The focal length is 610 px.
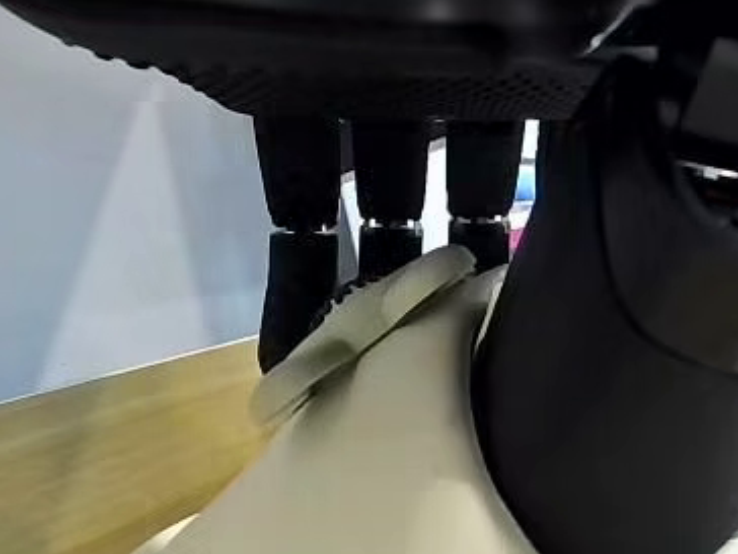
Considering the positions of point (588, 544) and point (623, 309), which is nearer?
point (623, 309)

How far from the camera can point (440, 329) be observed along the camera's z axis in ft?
0.346

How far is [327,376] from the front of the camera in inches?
4.70

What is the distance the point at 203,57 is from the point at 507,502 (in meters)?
0.071

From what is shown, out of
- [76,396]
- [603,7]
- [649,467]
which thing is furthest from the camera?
[76,396]

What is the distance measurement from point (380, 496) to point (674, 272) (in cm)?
5.8

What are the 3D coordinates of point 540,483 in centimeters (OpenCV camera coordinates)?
(2.3, 2.8, 8.3)

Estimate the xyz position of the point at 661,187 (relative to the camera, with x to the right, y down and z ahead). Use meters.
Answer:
(0.027, -0.008, 0.054)

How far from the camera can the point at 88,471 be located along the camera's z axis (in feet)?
0.595

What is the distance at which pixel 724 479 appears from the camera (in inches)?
2.84

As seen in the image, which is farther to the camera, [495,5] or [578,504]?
[578,504]

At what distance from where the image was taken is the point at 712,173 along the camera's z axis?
0.186ft

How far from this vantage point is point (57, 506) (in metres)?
0.173

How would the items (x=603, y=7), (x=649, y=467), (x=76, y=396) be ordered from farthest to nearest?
(x=76, y=396) > (x=649, y=467) > (x=603, y=7)

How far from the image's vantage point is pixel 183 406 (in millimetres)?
206

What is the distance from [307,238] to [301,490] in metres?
0.064

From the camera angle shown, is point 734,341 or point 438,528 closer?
point 734,341

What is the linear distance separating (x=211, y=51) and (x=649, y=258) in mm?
50

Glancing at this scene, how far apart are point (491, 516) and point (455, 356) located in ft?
0.078

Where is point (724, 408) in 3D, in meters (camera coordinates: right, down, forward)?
(0.039, 0.015, 0.065)

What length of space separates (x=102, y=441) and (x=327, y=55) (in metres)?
0.159

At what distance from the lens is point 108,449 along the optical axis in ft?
0.614

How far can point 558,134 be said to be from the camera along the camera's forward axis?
2.64 inches
